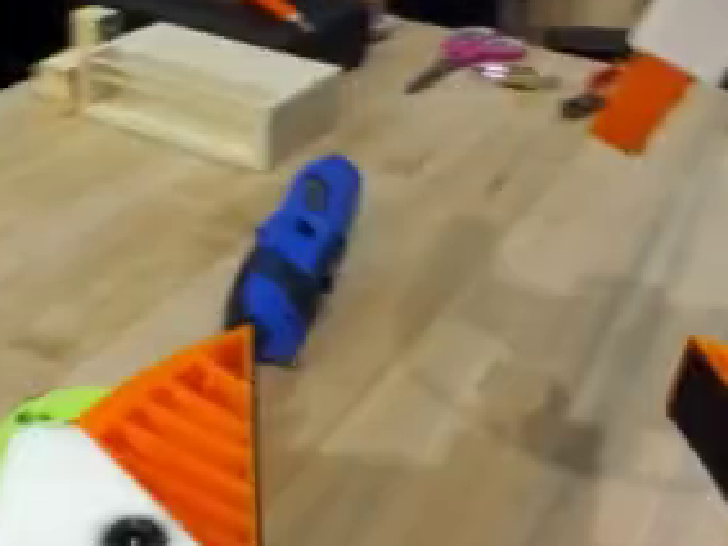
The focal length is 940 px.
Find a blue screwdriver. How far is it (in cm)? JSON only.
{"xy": [294, 261], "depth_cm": 53.0}
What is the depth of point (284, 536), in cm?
40.7
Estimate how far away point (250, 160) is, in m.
0.707
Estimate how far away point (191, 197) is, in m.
0.668
